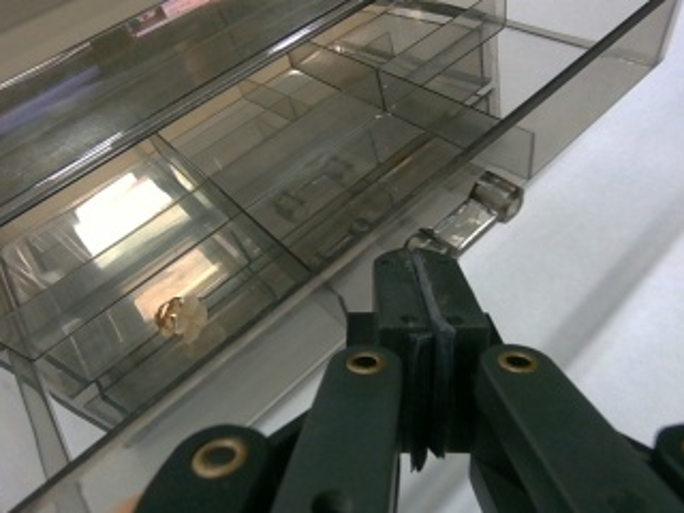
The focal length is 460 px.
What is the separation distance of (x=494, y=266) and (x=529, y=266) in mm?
15

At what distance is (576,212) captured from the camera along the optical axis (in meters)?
0.210

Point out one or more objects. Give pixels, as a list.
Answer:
- small clear handle (475,210)

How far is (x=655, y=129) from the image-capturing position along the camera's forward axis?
0.759ft

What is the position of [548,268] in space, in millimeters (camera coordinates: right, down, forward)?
(89, 5, 195)

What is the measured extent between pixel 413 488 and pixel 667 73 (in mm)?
272

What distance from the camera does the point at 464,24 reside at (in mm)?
201

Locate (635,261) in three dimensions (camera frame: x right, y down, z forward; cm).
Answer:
(12.3, 0.2, 18.5)

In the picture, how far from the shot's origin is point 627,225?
197mm

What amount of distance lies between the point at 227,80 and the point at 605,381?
16.5 cm

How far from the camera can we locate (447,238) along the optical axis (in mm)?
101

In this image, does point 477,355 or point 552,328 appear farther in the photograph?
point 552,328

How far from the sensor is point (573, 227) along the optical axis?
205mm

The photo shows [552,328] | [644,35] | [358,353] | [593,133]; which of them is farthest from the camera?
[593,133]

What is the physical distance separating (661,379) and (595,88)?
3.97 inches

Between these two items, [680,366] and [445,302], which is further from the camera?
[680,366]

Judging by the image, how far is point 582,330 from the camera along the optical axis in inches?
6.76

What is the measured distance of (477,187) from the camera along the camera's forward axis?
0.102 metres
